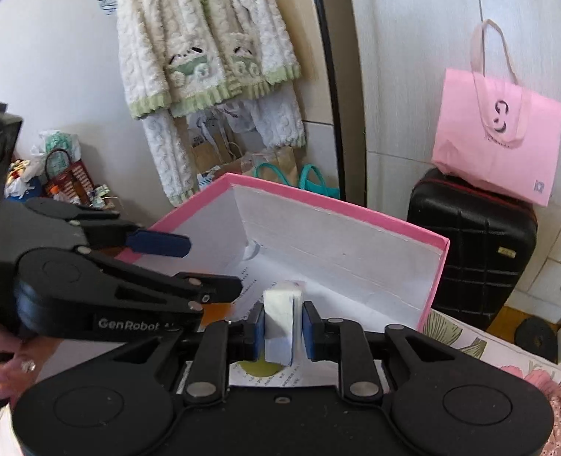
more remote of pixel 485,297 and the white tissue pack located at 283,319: Pixel 485,297.
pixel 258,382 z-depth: 20.2cm.
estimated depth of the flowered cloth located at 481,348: 18.5cm.
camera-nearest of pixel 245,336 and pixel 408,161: Pixel 245,336.
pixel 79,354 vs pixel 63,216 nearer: Pixel 63,216.
